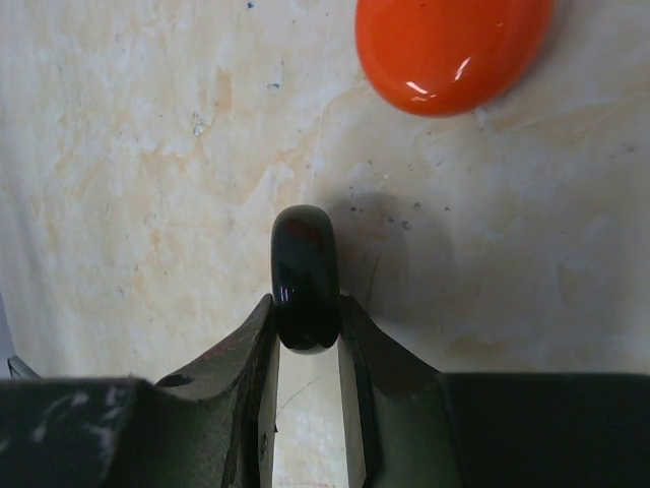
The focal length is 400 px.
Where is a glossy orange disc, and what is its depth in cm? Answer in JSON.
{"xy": [452, 51], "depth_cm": 9.2}
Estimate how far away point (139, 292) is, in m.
0.28
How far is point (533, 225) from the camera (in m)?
0.10
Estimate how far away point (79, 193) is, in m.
0.32
